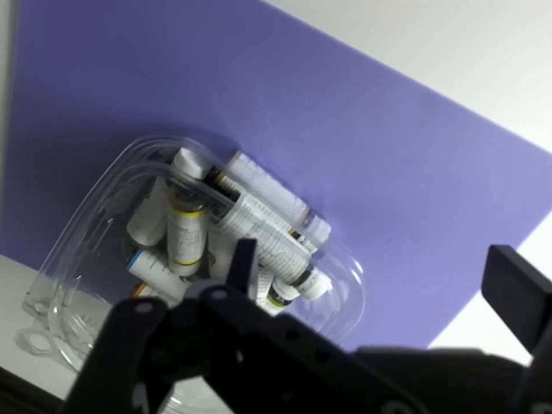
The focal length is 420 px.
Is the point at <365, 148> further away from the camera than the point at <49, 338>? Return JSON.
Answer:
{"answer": false}
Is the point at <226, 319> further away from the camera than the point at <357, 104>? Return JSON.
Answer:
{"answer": false}
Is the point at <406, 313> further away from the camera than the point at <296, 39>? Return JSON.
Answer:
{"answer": true}
